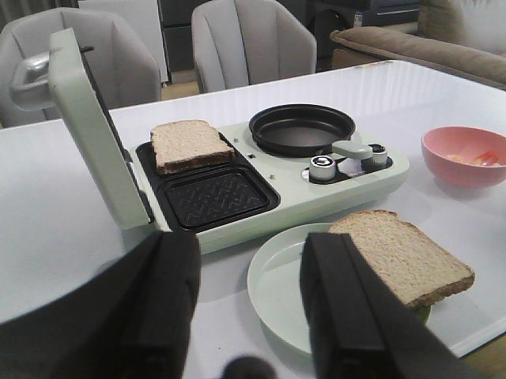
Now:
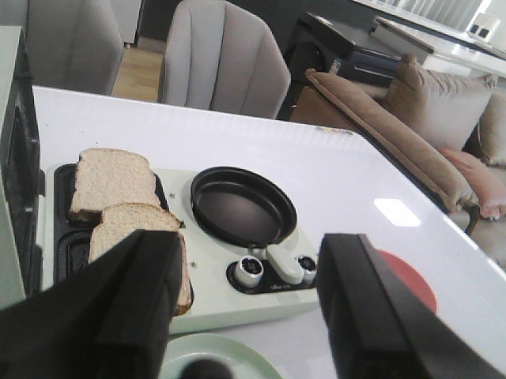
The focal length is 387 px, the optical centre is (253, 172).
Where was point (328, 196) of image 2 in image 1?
[384, 113]
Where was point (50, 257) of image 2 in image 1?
[154, 200]
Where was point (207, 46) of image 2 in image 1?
[229, 41]
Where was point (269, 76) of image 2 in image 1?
[294, 45]
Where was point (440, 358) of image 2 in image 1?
on the gripper
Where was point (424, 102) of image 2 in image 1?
[460, 16]
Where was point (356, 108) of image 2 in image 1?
[392, 47]
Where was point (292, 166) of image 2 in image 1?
[341, 102]
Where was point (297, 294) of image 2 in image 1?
[374, 174]
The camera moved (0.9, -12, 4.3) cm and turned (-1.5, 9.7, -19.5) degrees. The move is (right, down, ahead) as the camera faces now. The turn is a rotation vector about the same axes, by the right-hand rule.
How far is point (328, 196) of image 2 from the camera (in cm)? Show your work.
In image 1: (384, 113)
Lens distortion: small
Corrected for the turn = (384, 113) rotated by (1.5, -9.7, 19.5) degrees = (329, 140)
Shift in y = 140 - 196 = -56 px
Pixels from centre = 140 - 172 = -32 px
Depth = (focal length * move down - pixels from centre * move ahead) / shift = (387 * (-12) - (-32) * 4.3) / (-56) = (-4644 - (-137.6)) / (-56) = -4506.4 / (-56) = 80.5 cm
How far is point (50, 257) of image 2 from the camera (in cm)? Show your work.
In image 1: (154, 200)
Lens distortion: small
Corrected for the turn = (154, 200) rotated by (1.5, -9.7, 19.5) degrees = (79, 143)
Shift in y = 143 - 257 = -114 px
Pixels from centre = 143 - 172 = -29 px
Depth = (focal length * move down - pixels from centre * move ahead) / shift = (387 * (-12) - (-29) * 4.3) / (-114) = (-4644 - (-124.7)) / (-114) = -4519.3 / (-114) = 39.6 cm
